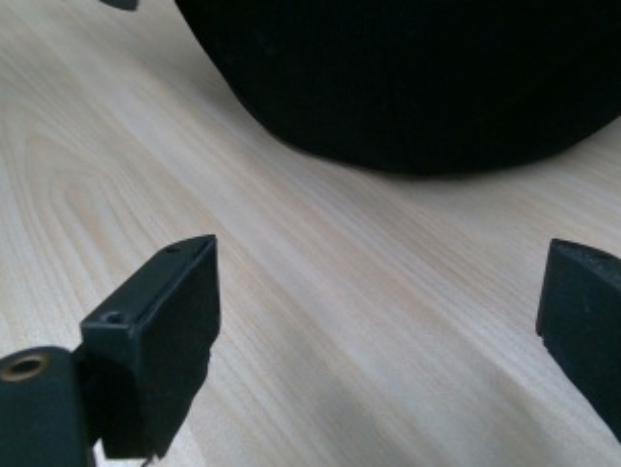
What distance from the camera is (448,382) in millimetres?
117

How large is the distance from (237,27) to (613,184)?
13.3 centimetres

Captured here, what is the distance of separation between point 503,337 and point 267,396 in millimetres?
68

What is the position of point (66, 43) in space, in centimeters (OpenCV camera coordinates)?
(-15.1, -11.7, 27.9)

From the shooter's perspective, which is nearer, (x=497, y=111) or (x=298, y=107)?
(x=497, y=111)

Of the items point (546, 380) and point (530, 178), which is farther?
point (530, 178)

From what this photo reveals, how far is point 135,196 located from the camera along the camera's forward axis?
18.5 cm

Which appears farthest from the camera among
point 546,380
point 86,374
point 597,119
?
point 597,119

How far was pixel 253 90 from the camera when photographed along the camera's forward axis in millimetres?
160

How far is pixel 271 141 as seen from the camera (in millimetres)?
187

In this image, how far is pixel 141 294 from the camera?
0.219 ft

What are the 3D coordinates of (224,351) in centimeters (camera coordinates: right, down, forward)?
(-2.6, 3.6, 13.7)

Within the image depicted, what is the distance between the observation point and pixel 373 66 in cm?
12.3

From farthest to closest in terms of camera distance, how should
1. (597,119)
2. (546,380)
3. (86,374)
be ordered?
(597,119), (546,380), (86,374)

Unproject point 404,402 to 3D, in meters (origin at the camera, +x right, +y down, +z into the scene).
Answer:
(0.025, 0.045, 0.117)

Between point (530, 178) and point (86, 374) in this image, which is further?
point (530, 178)

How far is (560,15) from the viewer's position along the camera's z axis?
0.109 m

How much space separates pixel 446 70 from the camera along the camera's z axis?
0.121 meters

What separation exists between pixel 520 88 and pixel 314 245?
0.264 ft

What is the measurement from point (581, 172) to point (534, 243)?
3.6 cm

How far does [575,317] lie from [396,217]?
8.1 centimetres

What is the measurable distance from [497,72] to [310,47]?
0.054m

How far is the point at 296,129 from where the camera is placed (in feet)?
0.548
